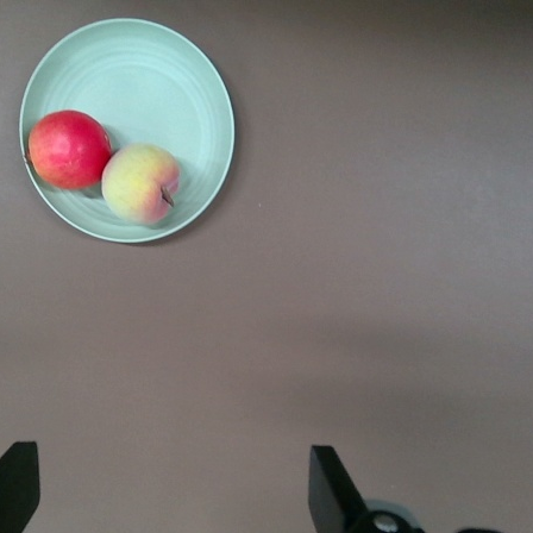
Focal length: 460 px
grip width for the red fruit: 8cm.
the green plate at (152, 85) ↔ the red fruit at (68, 149) distance: 12cm.
